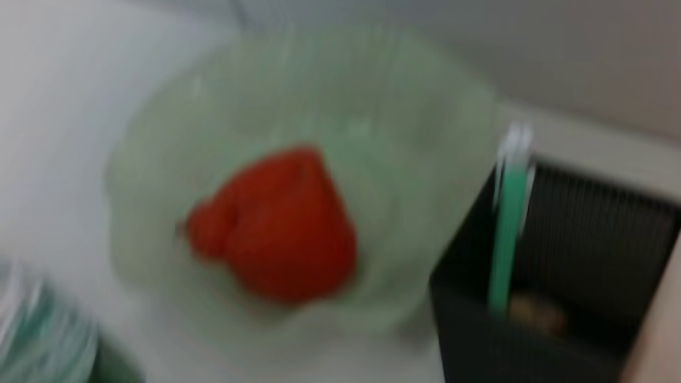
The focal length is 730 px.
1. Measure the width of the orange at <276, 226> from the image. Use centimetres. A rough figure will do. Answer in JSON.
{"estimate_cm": 7}
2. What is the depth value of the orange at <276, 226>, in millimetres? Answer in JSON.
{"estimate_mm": 350}
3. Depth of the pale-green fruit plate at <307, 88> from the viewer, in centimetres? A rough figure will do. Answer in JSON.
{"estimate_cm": 45}
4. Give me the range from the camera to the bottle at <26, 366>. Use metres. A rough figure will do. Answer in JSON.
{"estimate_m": 0.27}
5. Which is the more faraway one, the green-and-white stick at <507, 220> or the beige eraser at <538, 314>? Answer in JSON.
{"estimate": "beige eraser"}
